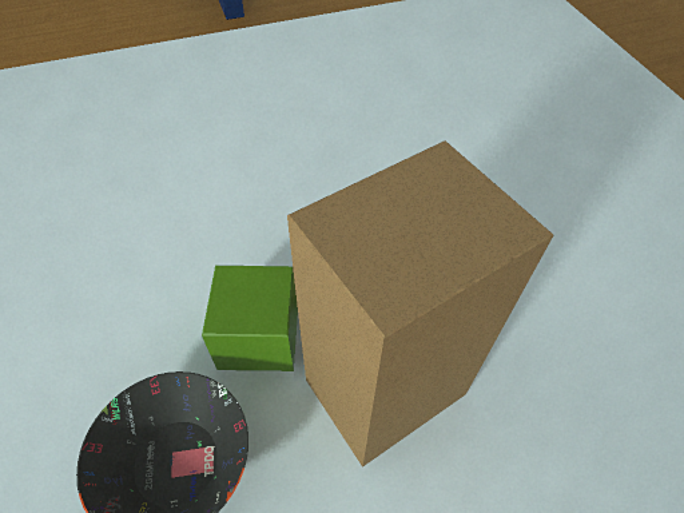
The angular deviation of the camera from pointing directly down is 36°.
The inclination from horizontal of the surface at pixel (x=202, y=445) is 0°.
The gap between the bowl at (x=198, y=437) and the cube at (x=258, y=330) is 1.9 cm.
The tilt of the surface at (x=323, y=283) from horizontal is 90°.
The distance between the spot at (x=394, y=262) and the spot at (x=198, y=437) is 22.4 cm.
